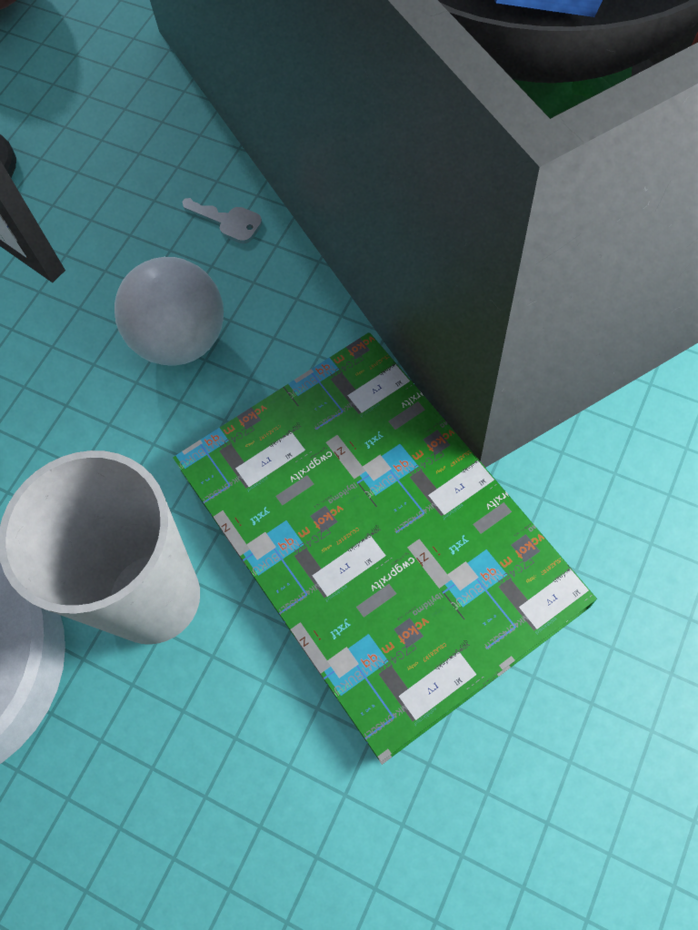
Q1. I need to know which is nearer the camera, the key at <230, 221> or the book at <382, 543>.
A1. the book

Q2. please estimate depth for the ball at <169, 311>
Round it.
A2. roughly 43 centimeters

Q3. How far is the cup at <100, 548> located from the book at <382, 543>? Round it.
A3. roughly 13 centimeters

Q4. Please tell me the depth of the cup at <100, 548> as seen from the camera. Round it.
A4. roughly 41 centimeters

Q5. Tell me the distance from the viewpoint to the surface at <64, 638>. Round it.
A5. roughly 42 centimeters

